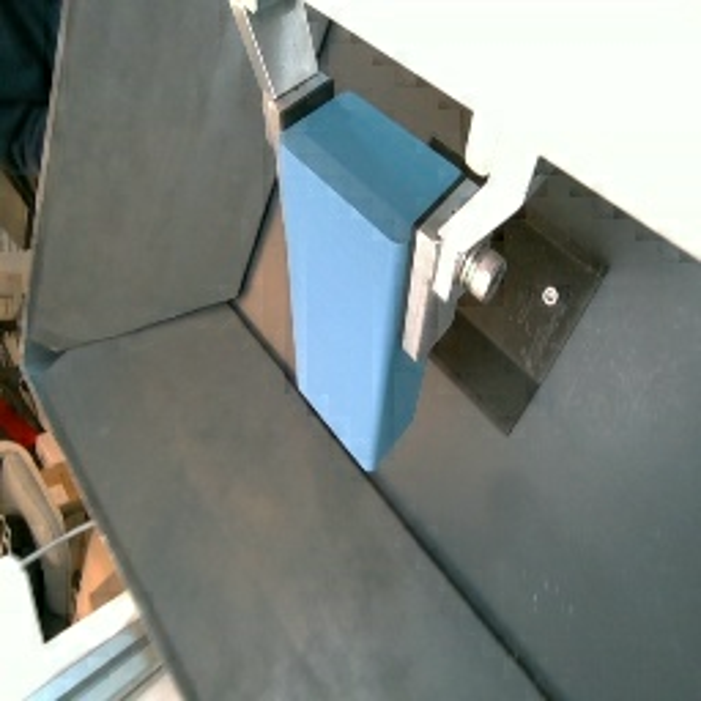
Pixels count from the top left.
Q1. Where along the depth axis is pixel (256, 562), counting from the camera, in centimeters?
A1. About 38.4 centimeters.

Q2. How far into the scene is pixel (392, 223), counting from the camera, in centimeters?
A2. Maybe 11.5 centimeters.

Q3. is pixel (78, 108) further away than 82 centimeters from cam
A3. no

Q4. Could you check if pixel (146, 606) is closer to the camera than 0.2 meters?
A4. no

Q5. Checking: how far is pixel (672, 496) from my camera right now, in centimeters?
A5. I'd say 28.1 centimeters.

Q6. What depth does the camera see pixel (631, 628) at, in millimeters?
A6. Somewhere near 301 millimeters.

